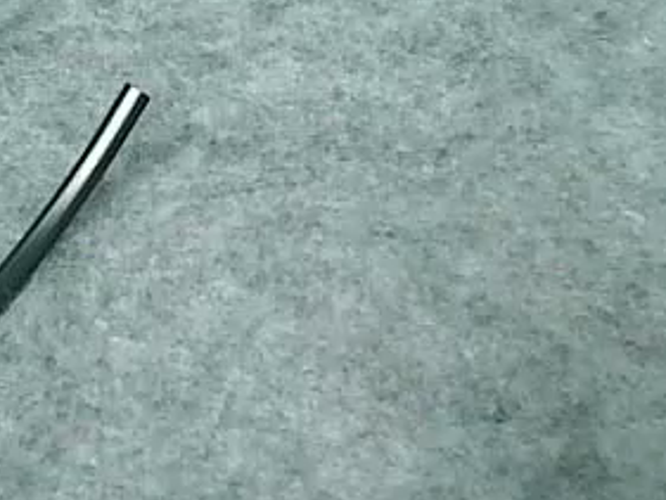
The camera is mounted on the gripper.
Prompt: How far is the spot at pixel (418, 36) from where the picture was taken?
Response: Approximately 20.7 centimetres

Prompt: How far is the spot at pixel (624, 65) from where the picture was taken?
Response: Approximately 21.0 centimetres

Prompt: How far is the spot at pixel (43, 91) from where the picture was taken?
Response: Approximately 19.3 centimetres

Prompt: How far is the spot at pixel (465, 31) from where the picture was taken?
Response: Approximately 20.8 centimetres

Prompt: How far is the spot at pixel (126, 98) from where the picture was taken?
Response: Approximately 17.9 centimetres

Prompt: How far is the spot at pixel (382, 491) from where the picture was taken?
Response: Approximately 17.2 centimetres

